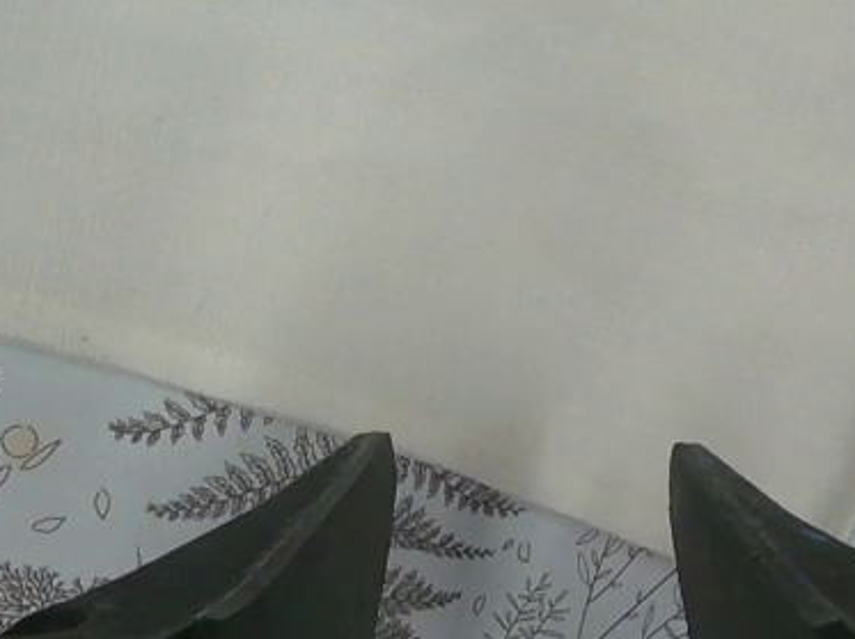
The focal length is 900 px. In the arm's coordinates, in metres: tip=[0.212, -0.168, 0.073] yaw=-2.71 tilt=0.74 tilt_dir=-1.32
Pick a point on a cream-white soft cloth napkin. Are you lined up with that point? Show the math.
Cream-white soft cloth napkin: pixel (542, 138)
Spot straight below the gripper: (488, 395)
Error right in the image ≈ 0.011 m
Error up in the image ≈ 0.058 m
Image right, in the arm's axes = (cos(yaw), sin(yaw)) = (cos(-2.71), sin(-2.71)) = (-0.908, -0.418)
Image up, in the arm's axes = (-sin(yaw), cos(yaw)) = (0.418, -0.908)
Move = error right × image right + error up × image up = 0.011 × (-0.908, -0.418) + 0.058 × (0.418, -0.908) = (0.014, -0.057) m
Goal = tip + move = (0.212, -0.168) + (0.014, -0.057) = (0.226, -0.225) m
Length of the move = √(0.014² + (-0.057)²) = 0.059 m
Lined up (within 0.02 m)? 0.059 ≥ 0.02, so no
